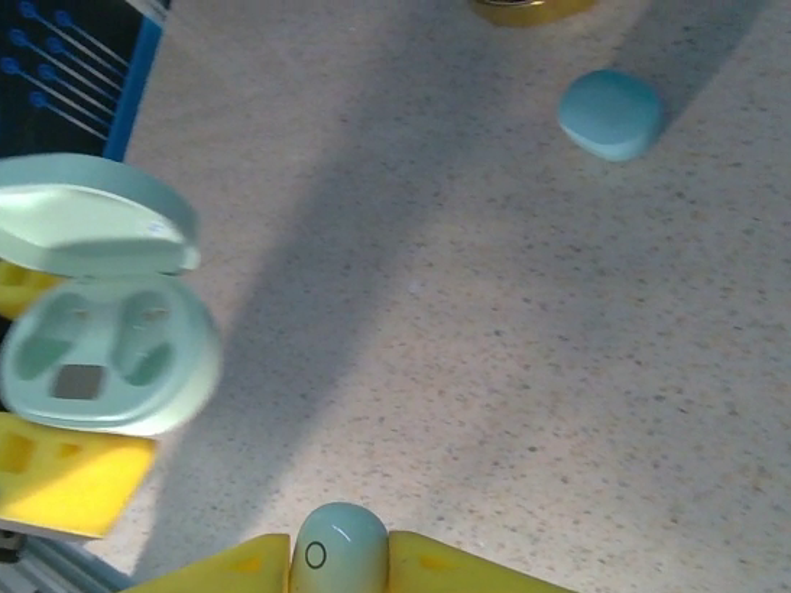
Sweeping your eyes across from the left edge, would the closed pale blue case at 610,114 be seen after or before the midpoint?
After.
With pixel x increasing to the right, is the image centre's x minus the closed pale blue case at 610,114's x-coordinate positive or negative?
Negative.
